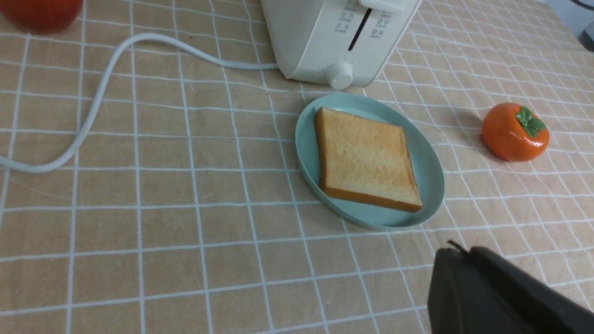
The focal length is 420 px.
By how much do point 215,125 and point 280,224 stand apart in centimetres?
12.4

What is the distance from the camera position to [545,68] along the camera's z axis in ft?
2.758

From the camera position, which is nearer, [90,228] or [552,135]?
[90,228]

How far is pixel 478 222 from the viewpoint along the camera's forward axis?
0.519 metres

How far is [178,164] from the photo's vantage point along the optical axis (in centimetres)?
38.9

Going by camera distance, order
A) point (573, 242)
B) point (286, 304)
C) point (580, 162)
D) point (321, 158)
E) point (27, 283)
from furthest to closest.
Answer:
point (580, 162) → point (573, 242) → point (321, 158) → point (286, 304) → point (27, 283)

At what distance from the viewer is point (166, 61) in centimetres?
45.5

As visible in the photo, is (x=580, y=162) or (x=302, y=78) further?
(x=580, y=162)

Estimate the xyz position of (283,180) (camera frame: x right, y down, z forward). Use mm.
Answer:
(-17, 8, 431)

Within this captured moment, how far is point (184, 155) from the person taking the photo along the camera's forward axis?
39.7 cm

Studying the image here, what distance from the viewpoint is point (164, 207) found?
359 mm

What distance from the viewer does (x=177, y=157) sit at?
39.3cm

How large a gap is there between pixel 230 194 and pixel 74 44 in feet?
0.708

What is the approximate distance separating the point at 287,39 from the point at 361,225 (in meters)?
0.223

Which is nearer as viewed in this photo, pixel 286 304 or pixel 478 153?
pixel 286 304

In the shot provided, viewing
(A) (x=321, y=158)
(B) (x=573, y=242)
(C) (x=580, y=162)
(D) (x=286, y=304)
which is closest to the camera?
(D) (x=286, y=304)

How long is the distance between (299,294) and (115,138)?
0.703 feet

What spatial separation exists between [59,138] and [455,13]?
75.2 centimetres

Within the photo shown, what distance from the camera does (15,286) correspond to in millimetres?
280

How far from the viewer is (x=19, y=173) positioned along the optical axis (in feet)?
1.062

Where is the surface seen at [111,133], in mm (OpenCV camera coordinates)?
(-169, -35, 377)

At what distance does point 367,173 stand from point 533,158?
0.868ft

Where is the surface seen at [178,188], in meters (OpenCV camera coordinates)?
(-0.108, 0.014, 0.375)
